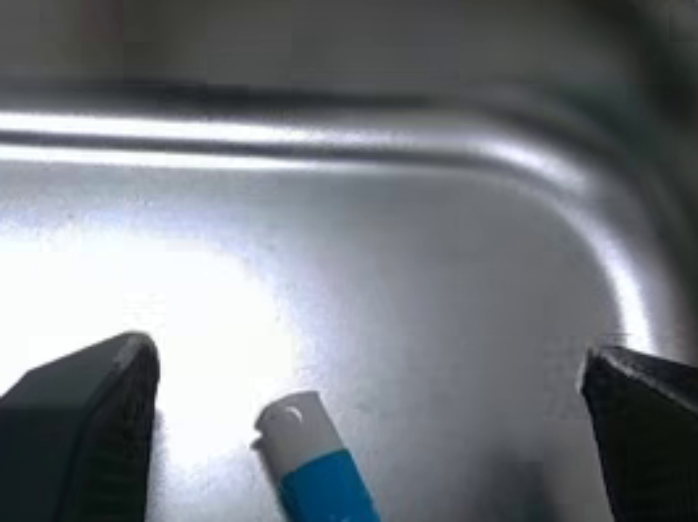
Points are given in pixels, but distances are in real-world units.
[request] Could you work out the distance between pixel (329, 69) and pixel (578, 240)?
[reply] 38 millimeters
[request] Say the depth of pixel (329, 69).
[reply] 126 millimeters
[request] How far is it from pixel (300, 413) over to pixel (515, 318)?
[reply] 31 millimeters
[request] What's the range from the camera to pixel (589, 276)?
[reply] 130 millimeters
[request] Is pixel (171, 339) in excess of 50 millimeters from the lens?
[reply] Yes
